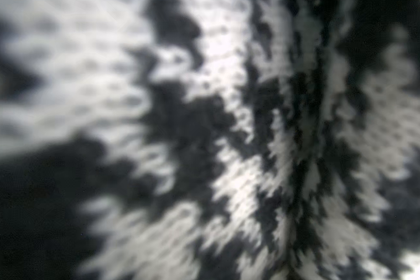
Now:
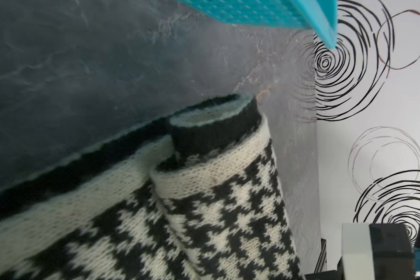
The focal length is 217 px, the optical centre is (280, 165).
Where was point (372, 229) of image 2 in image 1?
moved
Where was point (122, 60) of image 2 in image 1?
out of view
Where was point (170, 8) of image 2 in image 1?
out of view
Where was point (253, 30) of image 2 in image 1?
out of view
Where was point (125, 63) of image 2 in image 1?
out of view
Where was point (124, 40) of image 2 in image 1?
out of view
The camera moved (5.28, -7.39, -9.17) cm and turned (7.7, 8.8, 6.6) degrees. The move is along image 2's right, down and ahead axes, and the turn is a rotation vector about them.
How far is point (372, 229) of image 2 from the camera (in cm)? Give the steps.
In image 1: it moved, so can't triangulate
Estimated depth ≈ 16.7 cm
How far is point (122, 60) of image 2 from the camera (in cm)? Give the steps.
In image 1: out of view, so can't triangulate
Estimated depth ≈ 11.9 cm
